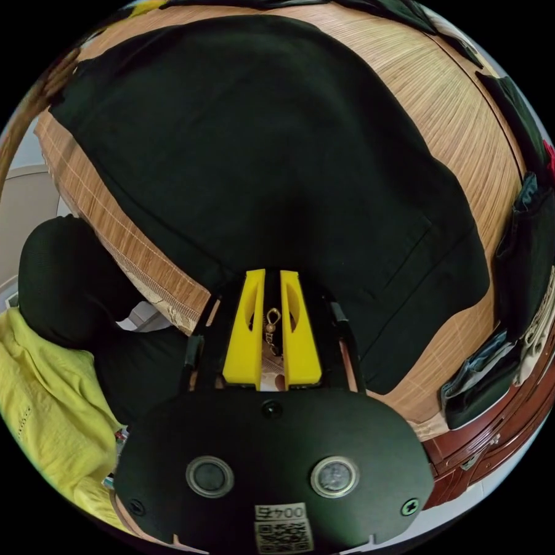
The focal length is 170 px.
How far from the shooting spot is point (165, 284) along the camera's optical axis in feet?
0.773

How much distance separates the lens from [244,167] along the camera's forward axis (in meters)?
0.166

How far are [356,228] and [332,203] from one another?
40 millimetres

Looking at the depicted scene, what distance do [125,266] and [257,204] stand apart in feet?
0.807

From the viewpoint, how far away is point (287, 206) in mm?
180

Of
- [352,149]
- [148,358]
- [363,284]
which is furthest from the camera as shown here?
[148,358]

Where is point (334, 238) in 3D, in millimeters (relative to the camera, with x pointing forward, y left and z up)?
(190, -66, 45)

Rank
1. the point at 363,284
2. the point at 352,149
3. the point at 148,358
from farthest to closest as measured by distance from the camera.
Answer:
the point at 148,358, the point at 363,284, the point at 352,149

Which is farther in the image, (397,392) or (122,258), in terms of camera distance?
(397,392)

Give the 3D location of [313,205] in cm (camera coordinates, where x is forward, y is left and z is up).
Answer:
(17.9, -3.9, 7.9)

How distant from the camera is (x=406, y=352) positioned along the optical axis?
0.756 feet

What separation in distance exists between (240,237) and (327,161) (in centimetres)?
13.0

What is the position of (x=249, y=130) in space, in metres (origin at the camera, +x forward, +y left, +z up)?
(0.149, 0.030, 0.162)

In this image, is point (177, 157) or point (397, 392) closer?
point (177, 157)

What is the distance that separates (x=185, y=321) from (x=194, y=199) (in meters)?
0.198

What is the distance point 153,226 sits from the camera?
191mm

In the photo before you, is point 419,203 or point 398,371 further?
point 398,371

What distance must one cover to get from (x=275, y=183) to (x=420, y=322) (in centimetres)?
29.2

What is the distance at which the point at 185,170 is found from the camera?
16.5cm

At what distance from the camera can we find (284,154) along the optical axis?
0.160 m

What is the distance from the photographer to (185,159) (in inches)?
6.28

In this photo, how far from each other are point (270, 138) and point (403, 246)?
0.205 metres

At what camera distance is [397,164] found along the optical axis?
151 mm
